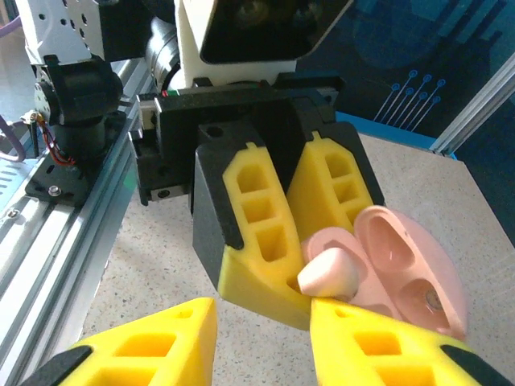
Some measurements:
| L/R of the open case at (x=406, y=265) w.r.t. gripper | right |
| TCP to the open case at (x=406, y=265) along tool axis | 9 mm |
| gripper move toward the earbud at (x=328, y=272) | 17 mm to the right, 17 mm up and 1 mm back |
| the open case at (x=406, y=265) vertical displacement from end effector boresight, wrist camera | 10 mm up |
